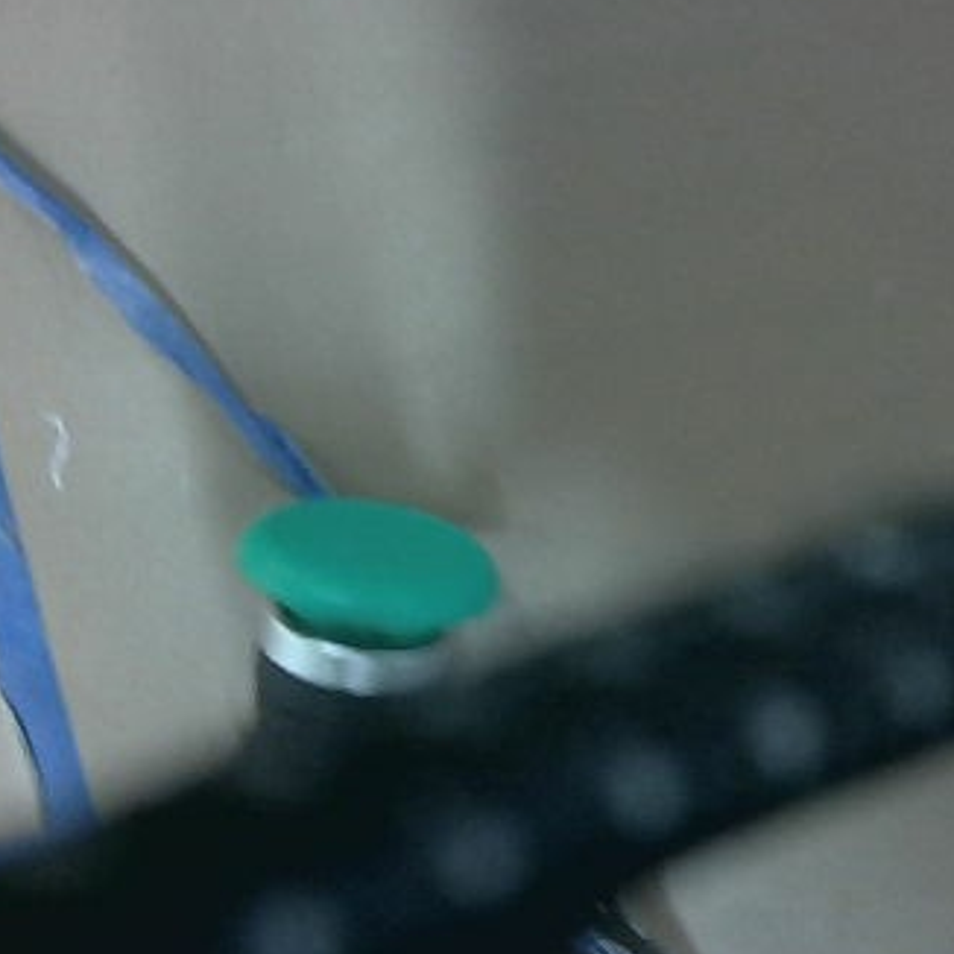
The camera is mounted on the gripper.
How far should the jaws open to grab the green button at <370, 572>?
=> 3.7 cm
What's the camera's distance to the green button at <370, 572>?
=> 19.3 cm
